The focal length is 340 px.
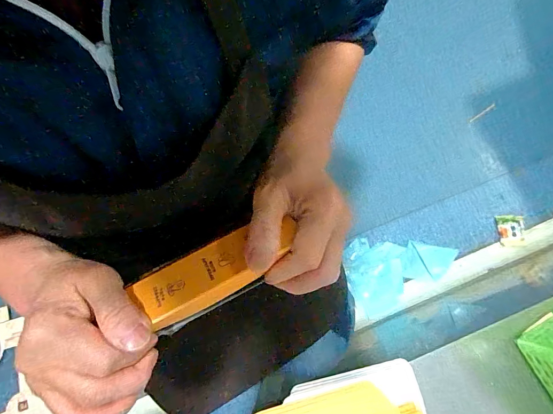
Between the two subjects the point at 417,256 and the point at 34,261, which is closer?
the point at 34,261

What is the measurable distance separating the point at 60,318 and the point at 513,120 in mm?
1137

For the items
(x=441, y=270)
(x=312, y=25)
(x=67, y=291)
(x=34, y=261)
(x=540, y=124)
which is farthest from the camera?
(x=540, y=124)

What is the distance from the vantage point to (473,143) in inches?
36.53

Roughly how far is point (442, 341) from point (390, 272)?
182 millimetres

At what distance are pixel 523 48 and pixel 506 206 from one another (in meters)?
0.450

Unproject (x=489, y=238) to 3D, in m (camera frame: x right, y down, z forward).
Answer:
(0.531, 0.079, 0.863)

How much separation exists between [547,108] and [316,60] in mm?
963

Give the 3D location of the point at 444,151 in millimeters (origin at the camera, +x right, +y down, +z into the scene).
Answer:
(448, -149, 919)

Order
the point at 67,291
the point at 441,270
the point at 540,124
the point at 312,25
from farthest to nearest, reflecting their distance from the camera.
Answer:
the point at 540,124, the point at 441,270, the point at 312,25, the point at 67,291

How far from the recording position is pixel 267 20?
285 millimetres

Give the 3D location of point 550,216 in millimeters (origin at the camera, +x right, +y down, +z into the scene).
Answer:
(687, 25, 873)

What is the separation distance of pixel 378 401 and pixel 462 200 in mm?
661

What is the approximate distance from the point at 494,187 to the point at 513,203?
0.060m

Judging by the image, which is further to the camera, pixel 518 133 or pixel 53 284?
pixel 518 133

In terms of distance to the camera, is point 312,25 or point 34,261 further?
point 312,25

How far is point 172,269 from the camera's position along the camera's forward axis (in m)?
0.236

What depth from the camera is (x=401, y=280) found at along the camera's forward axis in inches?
32.40

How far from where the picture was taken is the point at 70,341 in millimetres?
186

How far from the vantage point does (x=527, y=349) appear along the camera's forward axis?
426 millimetres

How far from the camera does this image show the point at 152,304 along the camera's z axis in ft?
0.712

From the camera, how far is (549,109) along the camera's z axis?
3.107ft

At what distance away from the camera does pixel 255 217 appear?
0.748 ft
